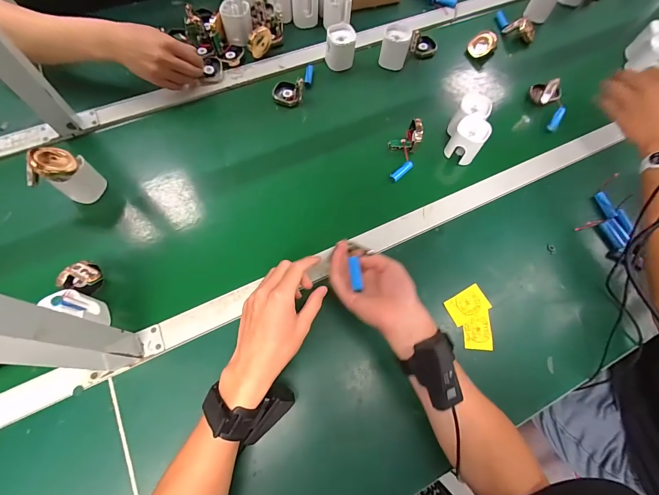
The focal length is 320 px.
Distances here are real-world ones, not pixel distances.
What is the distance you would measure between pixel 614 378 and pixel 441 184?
18.65 inches

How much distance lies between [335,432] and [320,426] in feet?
0.07

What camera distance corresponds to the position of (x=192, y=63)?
61.6 centimetres

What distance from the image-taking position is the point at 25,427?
408 millimetres

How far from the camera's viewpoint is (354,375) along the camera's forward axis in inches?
18.97

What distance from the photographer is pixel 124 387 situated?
0.43 m

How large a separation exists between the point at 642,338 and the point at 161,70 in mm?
905

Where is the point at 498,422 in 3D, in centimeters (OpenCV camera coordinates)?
(19.1, 19.8, 36.1)

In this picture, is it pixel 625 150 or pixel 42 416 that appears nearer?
pixel 42 416

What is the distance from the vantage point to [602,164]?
1.948 ft

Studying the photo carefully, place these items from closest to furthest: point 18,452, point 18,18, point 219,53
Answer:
point 18,452 → point 18,18 → point 219,53

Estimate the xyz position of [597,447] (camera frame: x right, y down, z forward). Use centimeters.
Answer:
(47.7, 35.6, 56.9)

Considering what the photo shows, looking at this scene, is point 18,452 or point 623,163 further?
point 623,163

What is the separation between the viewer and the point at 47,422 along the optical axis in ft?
1.37

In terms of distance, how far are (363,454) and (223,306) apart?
11.36 inches

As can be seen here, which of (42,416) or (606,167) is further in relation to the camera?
(606,167)

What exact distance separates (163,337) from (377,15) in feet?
2.82

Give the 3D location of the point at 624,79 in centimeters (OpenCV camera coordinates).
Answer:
(47.9, -27.2, 51.9)

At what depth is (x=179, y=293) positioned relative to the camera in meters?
0.56

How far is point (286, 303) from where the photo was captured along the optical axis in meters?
0.34

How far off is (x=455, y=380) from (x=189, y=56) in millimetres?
692

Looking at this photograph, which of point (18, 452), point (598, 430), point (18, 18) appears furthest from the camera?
point (598, 430)

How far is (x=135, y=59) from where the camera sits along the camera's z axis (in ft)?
1.81
